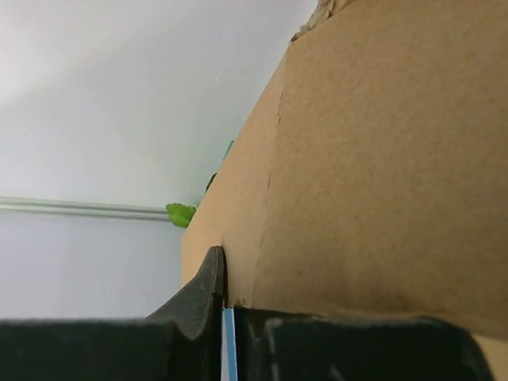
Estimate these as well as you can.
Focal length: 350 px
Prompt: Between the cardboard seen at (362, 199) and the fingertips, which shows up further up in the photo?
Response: The cardboard seen at (362, 199).

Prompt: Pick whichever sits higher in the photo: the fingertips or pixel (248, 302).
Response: The fingertips.

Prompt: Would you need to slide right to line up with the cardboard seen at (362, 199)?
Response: Yes.

